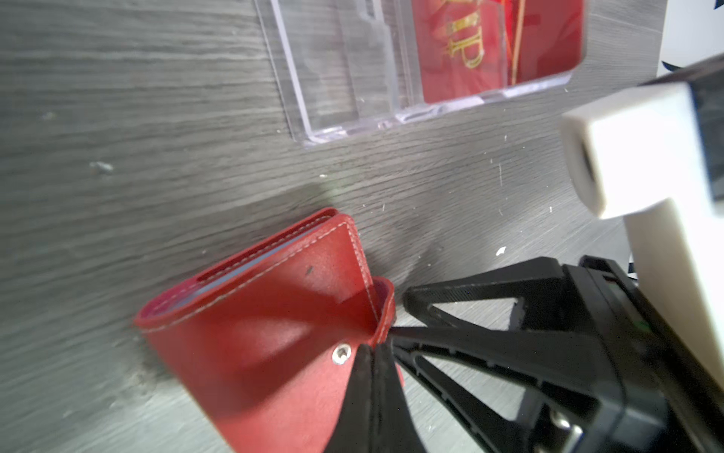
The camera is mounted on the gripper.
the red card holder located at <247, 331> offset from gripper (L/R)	Left: 4.1 cm.
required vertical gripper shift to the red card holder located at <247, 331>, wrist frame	Up: 1.6 cm.
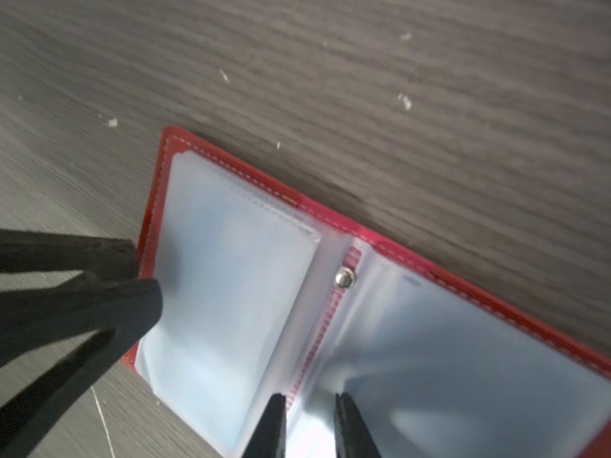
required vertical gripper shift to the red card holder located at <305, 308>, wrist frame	Up: 2.5 cm.
